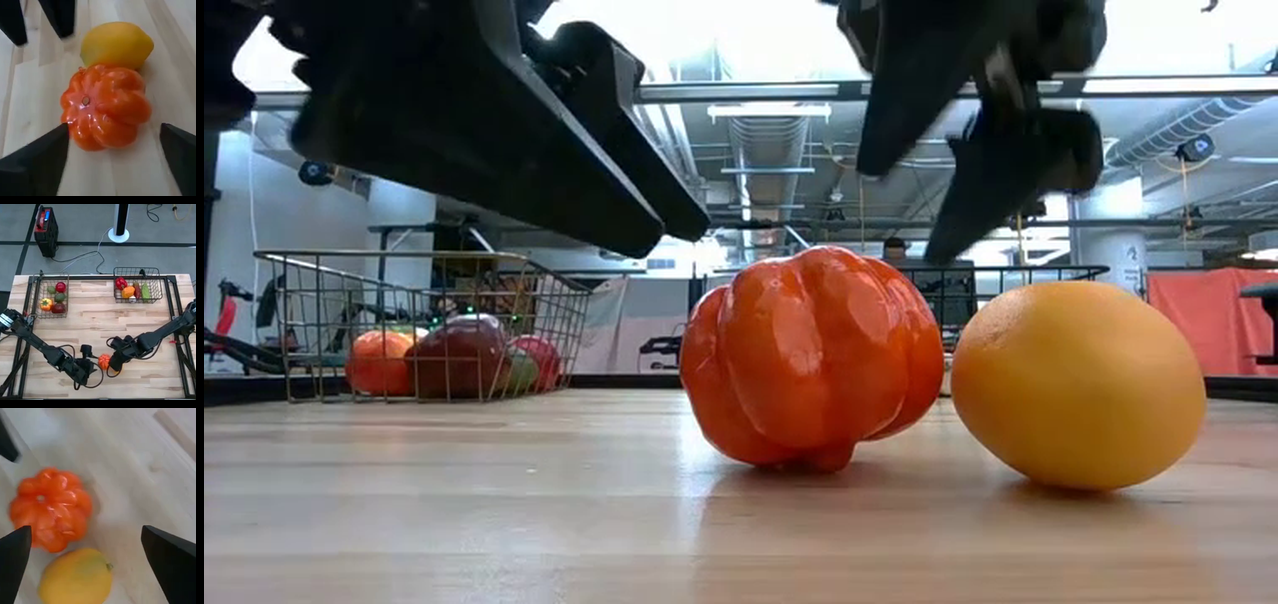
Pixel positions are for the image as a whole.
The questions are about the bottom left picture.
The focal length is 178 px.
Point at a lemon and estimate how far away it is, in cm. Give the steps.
Location: (75, 577)
Edges: (42, 575), (111, 575)
Size in pixels = 111 − 42 = 69 px
Physical size ≈ 6.3 cm
Distance = focal length × physical size / size in pixels = 178 × 6.3 / 69 = 16.3 cm
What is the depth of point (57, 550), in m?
0.160
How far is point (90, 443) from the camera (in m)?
0.205
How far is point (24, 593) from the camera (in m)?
0.218
